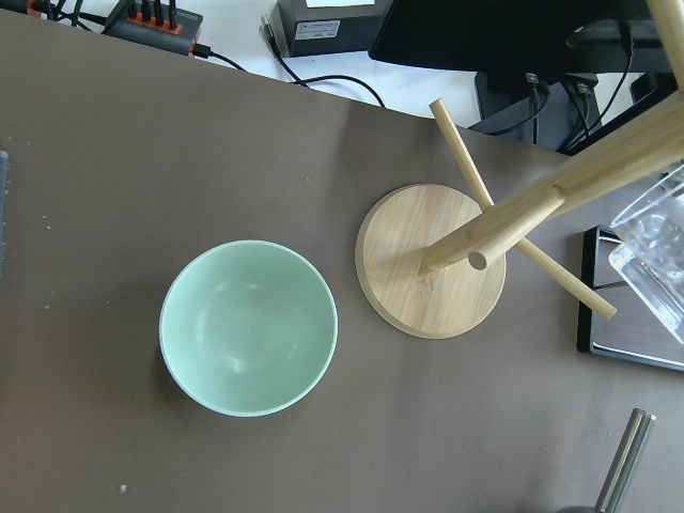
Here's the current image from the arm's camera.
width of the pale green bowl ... 13.4 centimetres
